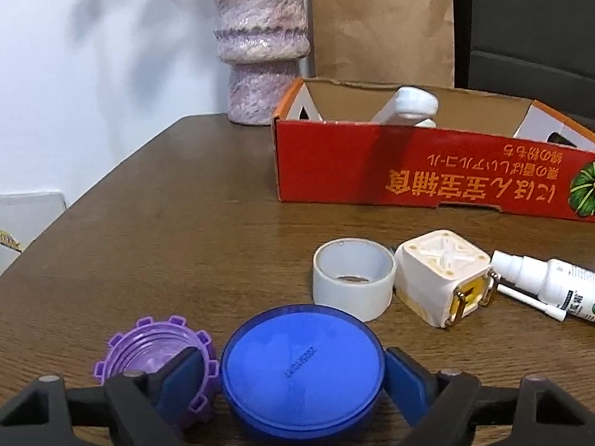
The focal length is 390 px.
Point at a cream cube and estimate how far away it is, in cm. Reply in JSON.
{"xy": [443, 283], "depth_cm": 17.8}
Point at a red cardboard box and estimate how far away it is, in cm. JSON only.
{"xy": [447, 172], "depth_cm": 28.1}
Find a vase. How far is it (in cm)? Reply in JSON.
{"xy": [259, 42], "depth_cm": 43.5}
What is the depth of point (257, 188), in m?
0.341
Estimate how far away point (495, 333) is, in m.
0.187
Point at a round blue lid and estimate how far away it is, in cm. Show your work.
Position in the image: (301, 375)
Edges: (221, 373), (384, 373)
Size in pixels = 384 - 221 = 163 px
Real size ~ 6.0 cm
Distance from the camera = focal length * real size / size in pixels = 390 * 6.0 / 163 = 14.4 cm
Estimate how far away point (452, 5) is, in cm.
42.4
